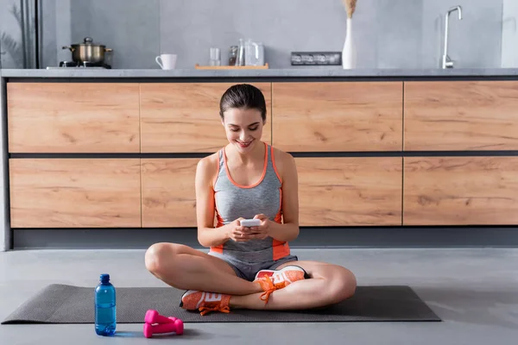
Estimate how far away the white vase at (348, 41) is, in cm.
380.5
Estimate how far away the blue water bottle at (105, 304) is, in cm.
193.3
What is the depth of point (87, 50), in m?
3.838
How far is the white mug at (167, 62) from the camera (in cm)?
374.2
